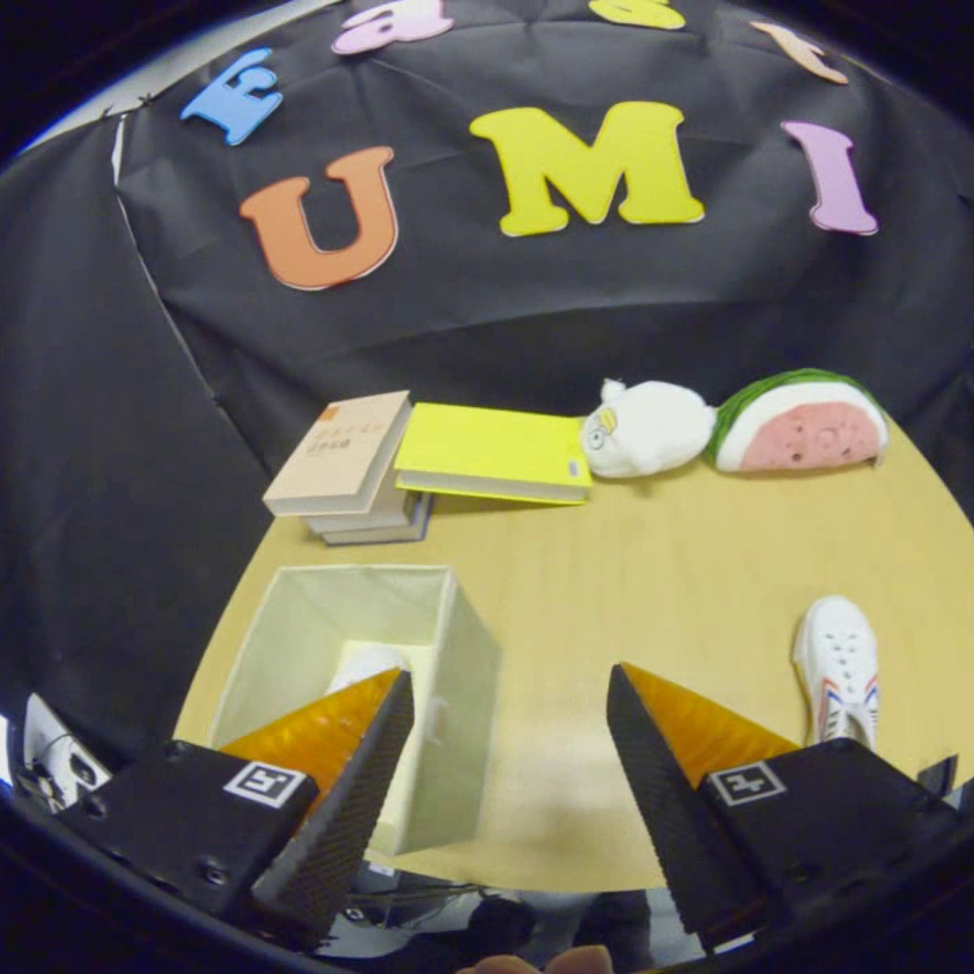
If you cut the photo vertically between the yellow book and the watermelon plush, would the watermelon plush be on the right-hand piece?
yes
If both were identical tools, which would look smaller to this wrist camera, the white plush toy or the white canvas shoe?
the white plush toy
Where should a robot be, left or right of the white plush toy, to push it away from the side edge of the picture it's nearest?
right
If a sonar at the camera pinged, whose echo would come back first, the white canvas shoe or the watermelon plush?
the white canvas shoe
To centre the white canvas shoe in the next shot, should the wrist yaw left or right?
right
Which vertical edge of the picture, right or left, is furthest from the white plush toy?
left
